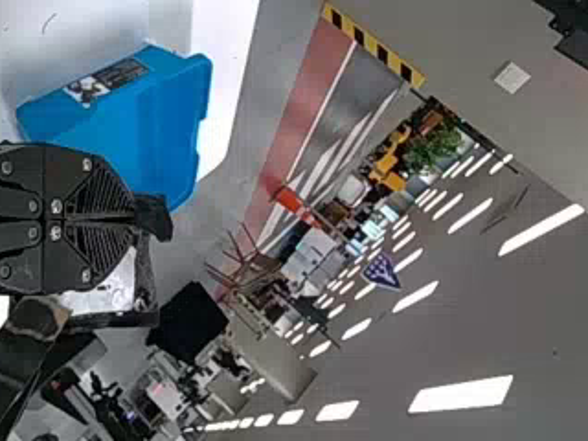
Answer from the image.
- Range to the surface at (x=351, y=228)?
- I'd say 9.95m.
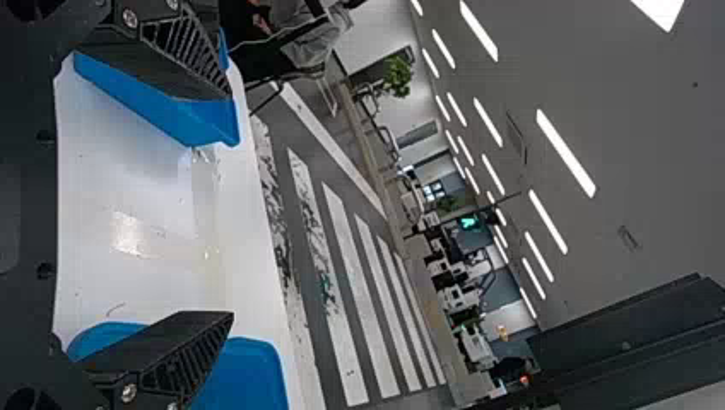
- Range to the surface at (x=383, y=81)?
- I'd say 7.86m.
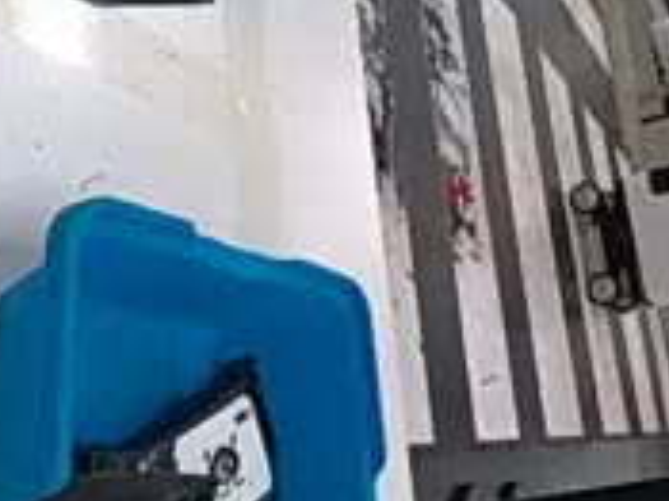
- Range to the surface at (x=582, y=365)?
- I'd say 4.04m.
